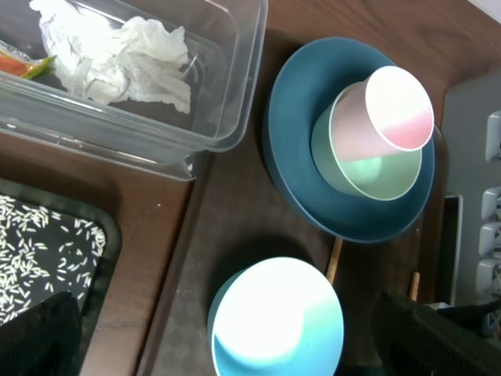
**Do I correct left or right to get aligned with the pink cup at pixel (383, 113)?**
From what I can see, right.

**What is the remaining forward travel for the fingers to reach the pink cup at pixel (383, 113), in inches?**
9.2 in along the approach axis.

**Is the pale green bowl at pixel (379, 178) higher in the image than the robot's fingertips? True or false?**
True.

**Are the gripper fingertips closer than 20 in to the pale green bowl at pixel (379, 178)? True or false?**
True.

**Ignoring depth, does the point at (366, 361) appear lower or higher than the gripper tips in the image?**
The point at (366, 361) is lower in the image.

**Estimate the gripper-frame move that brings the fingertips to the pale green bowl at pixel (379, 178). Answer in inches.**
Move 6.2 in to the right, 2.7 in down and 9.5 in forward.

